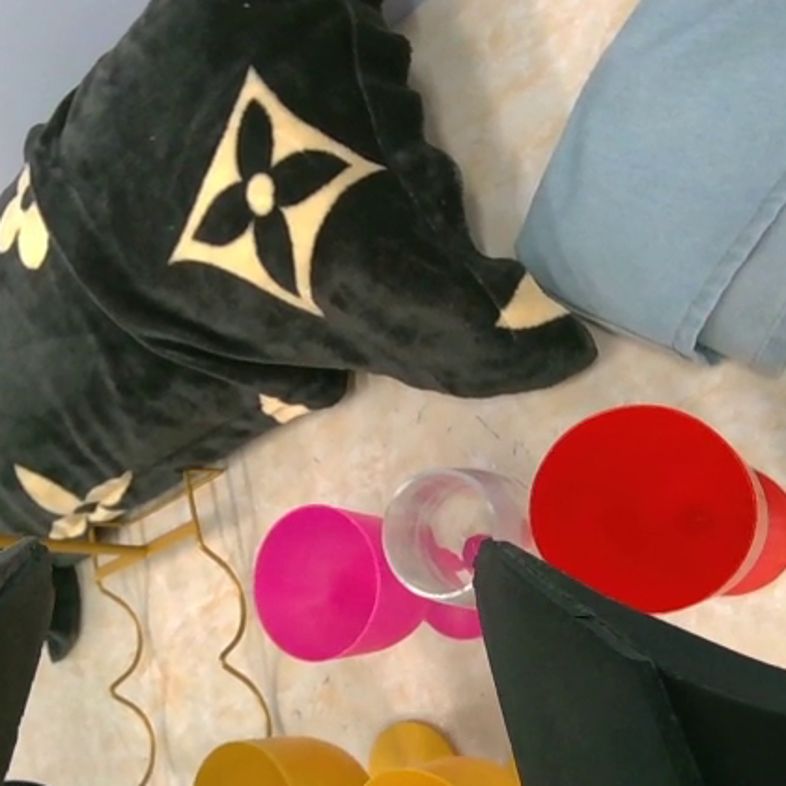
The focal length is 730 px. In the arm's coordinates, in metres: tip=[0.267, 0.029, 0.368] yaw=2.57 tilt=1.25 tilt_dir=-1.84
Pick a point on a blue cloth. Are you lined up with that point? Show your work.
Blue cloth: pixel (706, 213)
Going straight down, the gripper lands at: (691, 615)
Gap right in the picture ≈ 0.047 m
Gap up in the picture ≈ 0.213 m
Picture right, in the arm's axes = (cos(yaw), sin(yaw)) = (cos(2.57), sin(2.57)) = (-0.841, 0.541)
Picture up, in the arm's axes = (-sin(yaw), cos(yaw)) = (-0.541, -0.841)
Move = gap right × picture right + gap up × picture up = 0.047 × (-0.841, 0.541) + 0.213 × (-0.541, -0.841) = (-0.155, -0.154) m
Goal = tip + move = (0.267, 0.029) + (-0.155, -0.154) = (0.112, -0.125) m
Length of the move = √((-0.155)² + (-0.154)²) = 0.218 m
Lined up (within 0.02 m)? 0.218 ≥ 0.02, so no
